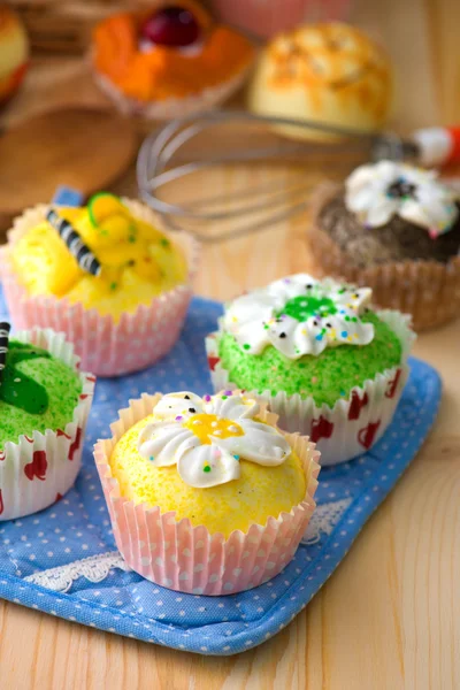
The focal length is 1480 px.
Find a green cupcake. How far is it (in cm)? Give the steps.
Location: (315, 359)
Endpoints: (225, 313), (396, 400)
Apparent span = sqrt((396 - 225)^2 + (400 - 313)^2) = 192 px
Physical span: about 5.9 cm
Depth = focal length * physical span / apparent span = 1480 * 5.9 / 192 = 45.5 cm
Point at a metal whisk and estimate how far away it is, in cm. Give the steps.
Location: (254, 154)
Endpoints: (139, 184), (438, 129)
Apparent span = sqrt((438 - 139)^2 + (184 - 129)^2) = 304 px
Physical span: about 13.0 cm
Depth = focal length * physical span / apparent span = 1480 * 13.0 / 304 = 63.3 cm
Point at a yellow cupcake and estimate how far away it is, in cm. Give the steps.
Location: (208, 464)
Endpoints: (116, 445), (307, 482)
Apparent span = sqrt((307 - 116)^2 + (482 - 445)^2) = 195 px
Physical span: about 5.4 cm
Depth = focal length * physical span / apparent span = 1480 * 5.4 / 195 = 41.0 cm
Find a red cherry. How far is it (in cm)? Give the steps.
Location: (171, 27)
Endpoints: (140, 29), (199, 27)
Apparent span = sqrt((199 - 140)^2 + (29 - 27)^2) = 59 px
Physical span: about 2.5 cm
Depth = focal length * physical span / apparent span = 1480 * 2.5 / 59 = 62.7 cm
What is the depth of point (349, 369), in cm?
45.1
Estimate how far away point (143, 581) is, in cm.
41.6
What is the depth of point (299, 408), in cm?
44.7
